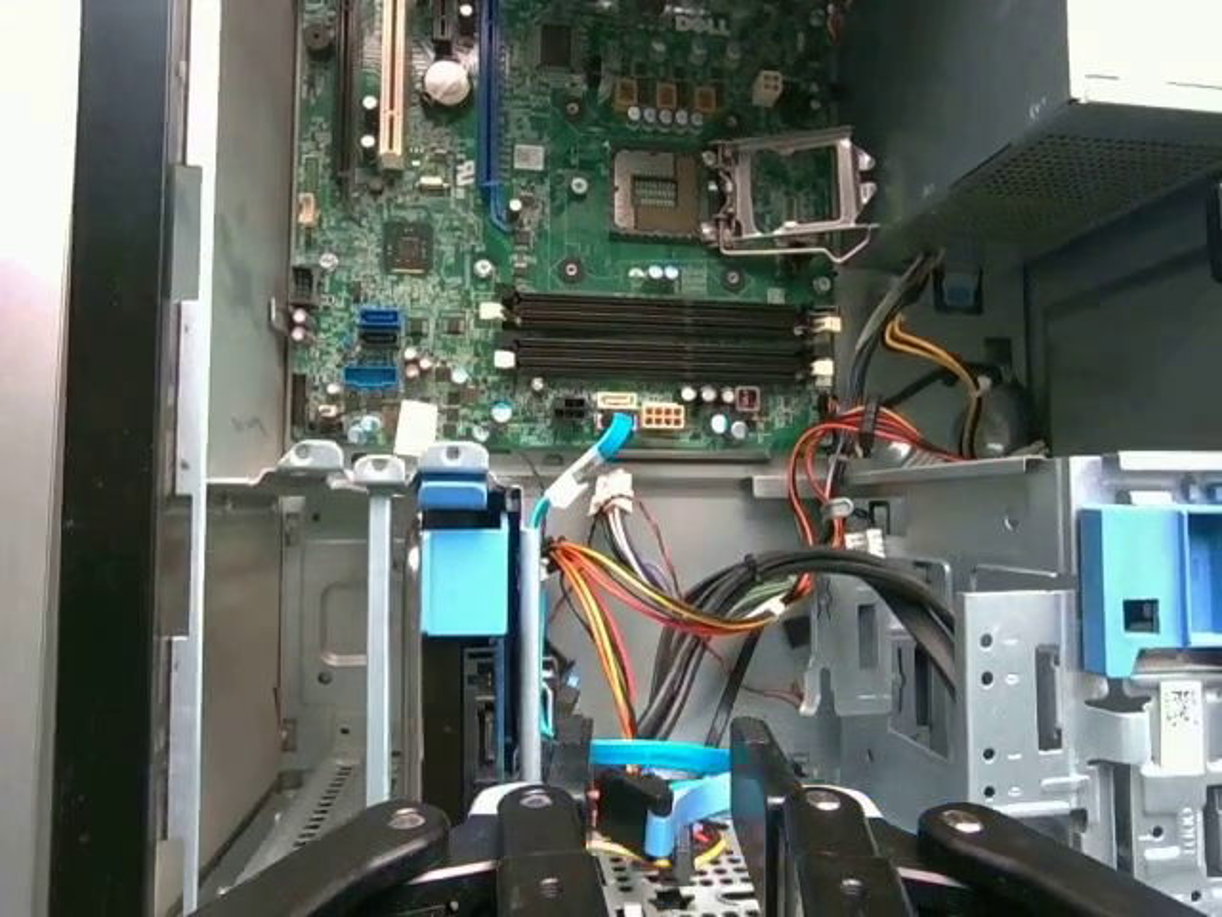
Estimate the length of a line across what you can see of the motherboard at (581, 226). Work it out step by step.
Physical size: about 21.8 cm
Edges: (296, 221), (796, 230)
Apparent size = sqrt((796 - 296)^2 + (230 - 221)^2) = 500 px
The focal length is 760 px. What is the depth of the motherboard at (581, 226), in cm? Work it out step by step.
Distance from the camera = focal length * physical size / apparent size = 760 * 21.8 / 500 = 33.1 cm
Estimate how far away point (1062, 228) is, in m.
0.322
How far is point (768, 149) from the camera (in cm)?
35.1
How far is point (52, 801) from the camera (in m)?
0.155
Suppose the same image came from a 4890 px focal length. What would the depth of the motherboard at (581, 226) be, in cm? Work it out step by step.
Distance from the camera = focal length * physical size / apparent size = 4890 * 21.8 / 500 = 213.2 cm
